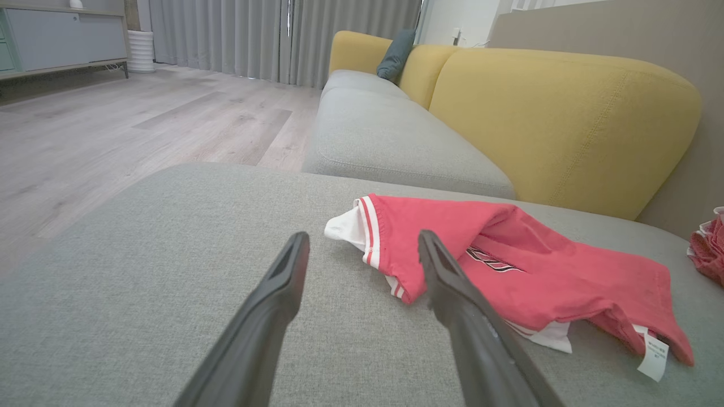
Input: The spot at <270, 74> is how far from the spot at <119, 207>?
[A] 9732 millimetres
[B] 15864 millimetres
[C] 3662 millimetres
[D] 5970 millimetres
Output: [C] 3662 millimetres
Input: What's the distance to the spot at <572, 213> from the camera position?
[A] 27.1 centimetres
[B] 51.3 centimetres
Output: [B] 51.3 centimetres
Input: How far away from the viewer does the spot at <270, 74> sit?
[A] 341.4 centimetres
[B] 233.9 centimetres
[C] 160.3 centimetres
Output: [A] 341.4 centimetres
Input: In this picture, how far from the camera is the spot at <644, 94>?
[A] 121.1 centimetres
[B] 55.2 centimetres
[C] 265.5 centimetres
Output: [B] 55.2 centimetres
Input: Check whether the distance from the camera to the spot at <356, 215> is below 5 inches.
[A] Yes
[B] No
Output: [B] No
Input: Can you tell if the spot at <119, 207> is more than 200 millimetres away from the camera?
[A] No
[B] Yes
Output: [B] Yes
